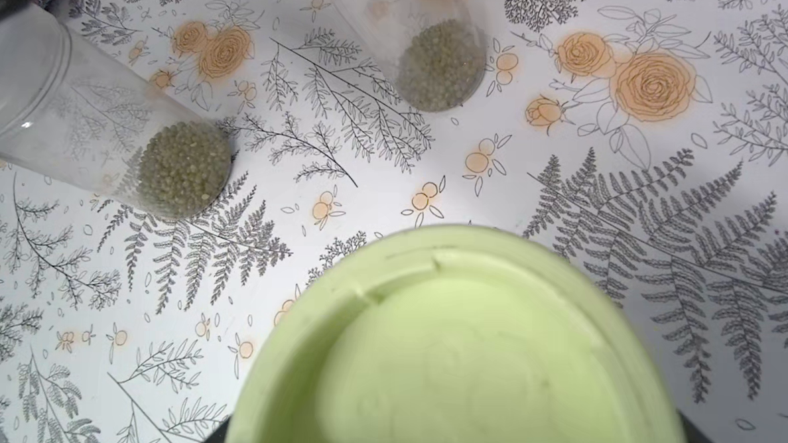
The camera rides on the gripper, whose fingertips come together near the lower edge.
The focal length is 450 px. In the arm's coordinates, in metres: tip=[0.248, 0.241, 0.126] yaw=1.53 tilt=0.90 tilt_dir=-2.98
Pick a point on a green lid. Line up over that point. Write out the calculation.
Green lid: pixel (453, 398)
Going straight down, the gripper lands at: (450, 434)
Error right in the picture: about 0.007 m
Error up in the picture: about 0.006 m
Picture right, in the arm's axes = (cos(yaw), sin(yaw)) = (cos(1.53), sin(1.53)) = (0.041, 0.999)
Picture up, in the arm's axes = (-sin(yaw), cos(yaw)) = (-0.999, 0.041)
Move = error right * picture right + error up * picture up = 0.007 * (0.041, 0.999) + 0.006 * (-0.999, 0.041) = (-0.006, 0.007) m
Target = tip + move = (0.248, 0.241) + (-0.006, 0.007) = (0.242, 0.248) m
Distance to move = sqrt((-0.006)^2 + 0.007^2) = 0.009 m
Lined up before the move (within 0.02 m)? 0.009 < 0.02, so yes
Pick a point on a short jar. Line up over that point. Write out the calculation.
Short jar: pixel (81, 110)
Going straight down, the gripper lands at: (450, 434)
Error right in the picture: about -0.181 m
Error up in the picture: about 0.117 m
Picture right, in the arm's axes = (cos(yaw), sin(yaw)) = (cos(1.53), sin(1.53)) = (0.041, 0.999)
Picture up, in the arm's axes = (-sin(yaw), cos(yaw)) = (-0.999, 0.041)
Move = error right * picture right + error up * picture up = -0.181 * (0.041, 0.999) + 0.117 * (-0.999, 0.041) = (-0.124, -0.176) m
Target = tip + move = (0.248, 0.241) + (-0.124, -0.176) = (0.124, 0.065) m
Distance to move = sqrt((-0.124)^2 + (-0.176)^2) = 0.215 m
Lined up before the move (within 0.02 m)? 0.215 >= 0.02, so no
